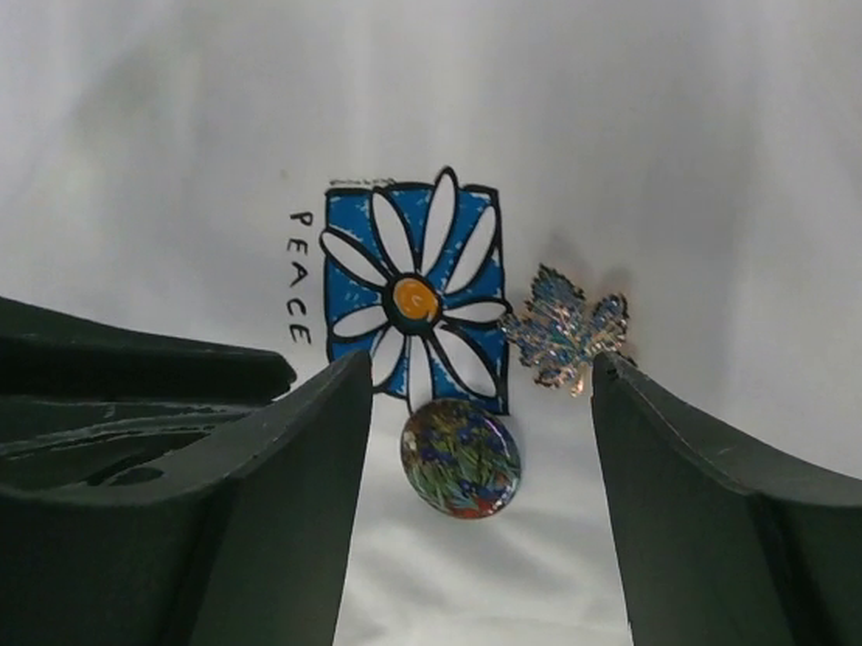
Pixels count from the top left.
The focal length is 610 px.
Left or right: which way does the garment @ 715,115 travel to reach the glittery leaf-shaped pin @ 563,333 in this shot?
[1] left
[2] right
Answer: 1
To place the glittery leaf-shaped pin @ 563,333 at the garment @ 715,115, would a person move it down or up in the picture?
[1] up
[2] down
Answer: 1
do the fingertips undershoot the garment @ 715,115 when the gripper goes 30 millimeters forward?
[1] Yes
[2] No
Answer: 1
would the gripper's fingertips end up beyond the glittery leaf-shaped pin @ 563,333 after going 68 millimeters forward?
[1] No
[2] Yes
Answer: 2
